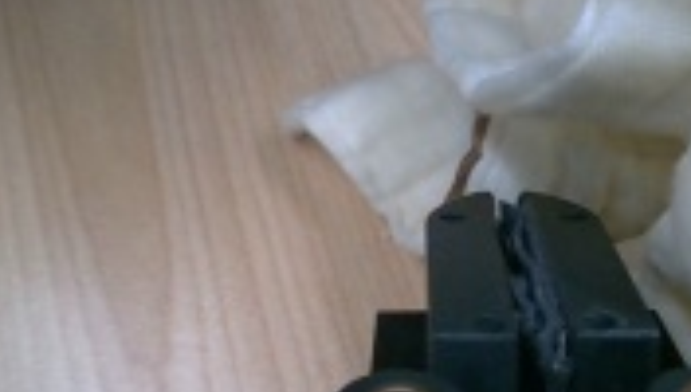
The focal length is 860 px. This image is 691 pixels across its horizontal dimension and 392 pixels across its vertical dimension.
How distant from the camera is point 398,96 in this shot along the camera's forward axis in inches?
5.40

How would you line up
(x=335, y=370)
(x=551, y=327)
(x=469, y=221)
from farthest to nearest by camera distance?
(x=335, y=370) > (x=469, y=221) > (x=551, y=327)

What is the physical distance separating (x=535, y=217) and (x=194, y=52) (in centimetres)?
8.6

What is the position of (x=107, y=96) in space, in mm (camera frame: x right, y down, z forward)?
(-41, -18, 155)

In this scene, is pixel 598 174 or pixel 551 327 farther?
pixel 598 174

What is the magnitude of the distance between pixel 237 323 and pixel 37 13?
7.8cm

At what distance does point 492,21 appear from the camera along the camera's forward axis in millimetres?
114

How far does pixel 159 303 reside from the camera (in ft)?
0.433

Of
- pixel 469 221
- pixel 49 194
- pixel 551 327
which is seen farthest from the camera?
pixel 49 194

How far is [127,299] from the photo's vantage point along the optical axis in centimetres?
13.3

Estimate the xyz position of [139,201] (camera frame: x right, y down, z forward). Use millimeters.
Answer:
(-33, 1, 142)

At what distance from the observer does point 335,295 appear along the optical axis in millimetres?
129

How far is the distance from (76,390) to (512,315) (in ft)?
0.246

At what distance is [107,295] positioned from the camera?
0.438 feet

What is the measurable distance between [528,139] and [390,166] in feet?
0.078

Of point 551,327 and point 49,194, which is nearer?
point 551,327

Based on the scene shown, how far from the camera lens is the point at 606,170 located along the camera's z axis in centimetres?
11.2

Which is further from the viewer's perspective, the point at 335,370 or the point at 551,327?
the point at 335,370

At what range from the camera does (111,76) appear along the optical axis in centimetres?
15.7

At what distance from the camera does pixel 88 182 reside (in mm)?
146

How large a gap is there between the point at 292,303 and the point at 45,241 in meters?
0.042

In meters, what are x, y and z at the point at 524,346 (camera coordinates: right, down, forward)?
(0.017, 0.014, 0.078)

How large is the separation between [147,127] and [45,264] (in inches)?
1.12
